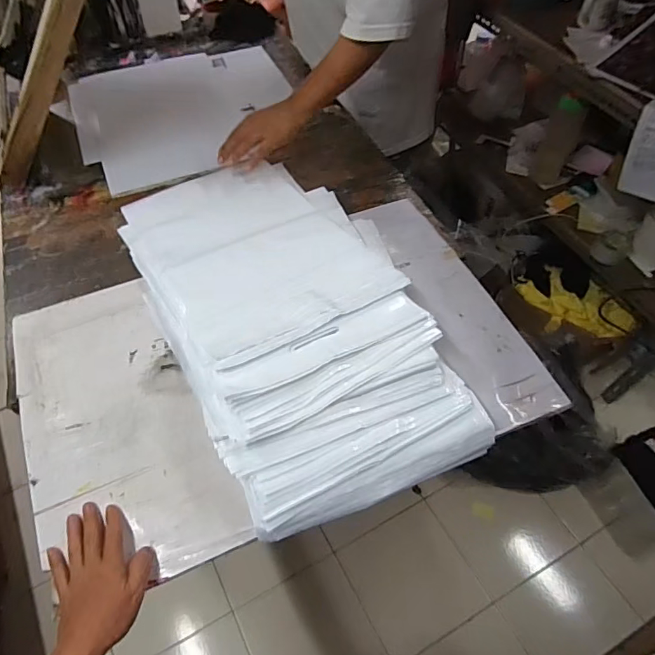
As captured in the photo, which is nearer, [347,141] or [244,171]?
[244,171]

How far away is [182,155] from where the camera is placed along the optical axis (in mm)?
1008

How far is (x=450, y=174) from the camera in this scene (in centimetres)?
194.8

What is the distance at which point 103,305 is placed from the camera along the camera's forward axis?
0.75 metres

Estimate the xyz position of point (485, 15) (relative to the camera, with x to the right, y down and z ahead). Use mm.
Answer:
(483, -965, 1535)

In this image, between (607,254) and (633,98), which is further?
(607,254)

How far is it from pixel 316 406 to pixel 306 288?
0.19m

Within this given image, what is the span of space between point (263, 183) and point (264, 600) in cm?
105.0

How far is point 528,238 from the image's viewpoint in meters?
1.97

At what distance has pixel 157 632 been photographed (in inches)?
46.73

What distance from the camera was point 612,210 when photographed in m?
1.40

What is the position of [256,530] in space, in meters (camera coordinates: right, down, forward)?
(-0.085, 0.240, 0.544)

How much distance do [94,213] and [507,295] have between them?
1.30 m

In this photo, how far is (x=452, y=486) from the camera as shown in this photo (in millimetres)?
1360

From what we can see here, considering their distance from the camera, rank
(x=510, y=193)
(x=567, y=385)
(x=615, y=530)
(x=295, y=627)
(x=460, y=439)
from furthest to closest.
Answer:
(x=510, y=193) → (x=567, y=385) → (x=615, y=530) → (x=295, y=627) → (x=460, y=439)

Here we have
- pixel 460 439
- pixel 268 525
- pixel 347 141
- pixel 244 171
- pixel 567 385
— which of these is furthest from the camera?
pixel 567 385

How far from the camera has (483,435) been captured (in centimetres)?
60.3

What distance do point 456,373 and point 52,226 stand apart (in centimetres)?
76.5

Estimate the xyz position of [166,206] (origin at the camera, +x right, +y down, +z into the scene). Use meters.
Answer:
(-0.306, -0.226, 0.881)

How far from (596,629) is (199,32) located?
6.252 feet

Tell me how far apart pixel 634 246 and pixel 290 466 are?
1297mm

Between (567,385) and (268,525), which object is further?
(567,385)

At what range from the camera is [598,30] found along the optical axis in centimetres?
136.3
